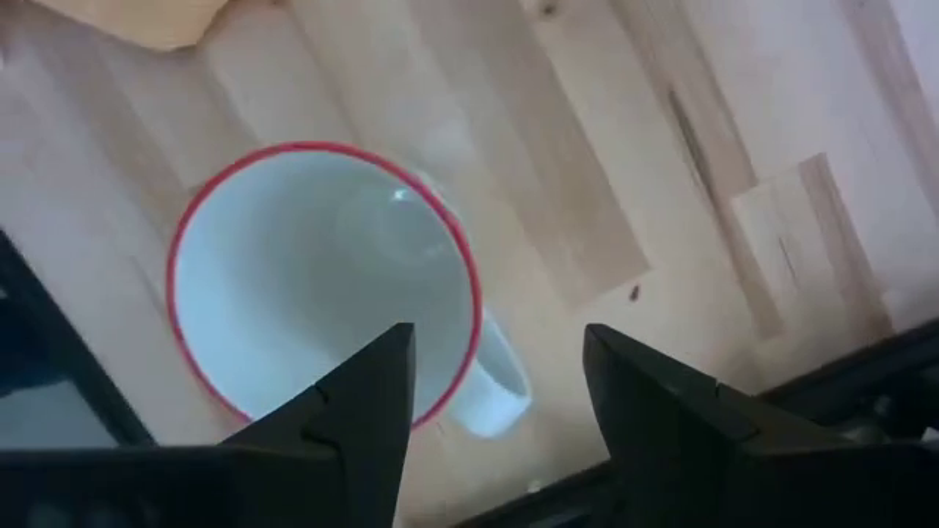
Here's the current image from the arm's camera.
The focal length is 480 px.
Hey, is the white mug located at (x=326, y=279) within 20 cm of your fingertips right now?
Yes

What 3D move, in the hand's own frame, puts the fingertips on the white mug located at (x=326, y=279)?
Left: 7.2 cm, down: 2.2 cm, forward: 9.4 cm

